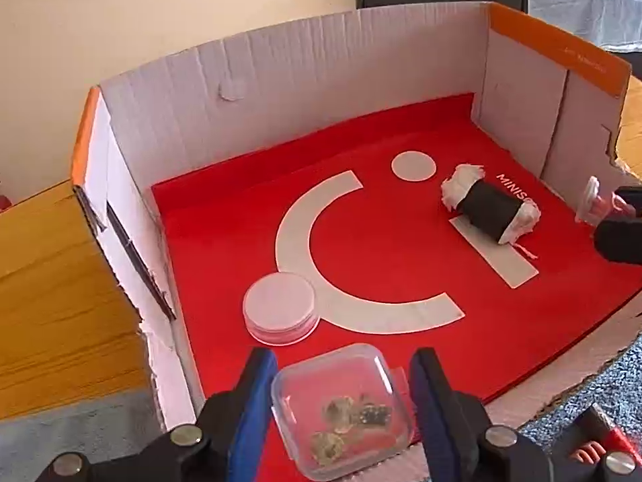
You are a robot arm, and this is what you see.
Operator: What is the camera-relative position of the white round lid, in mm, with the axes x right, y down, z forward?
Robot: [-31, 29, 202]
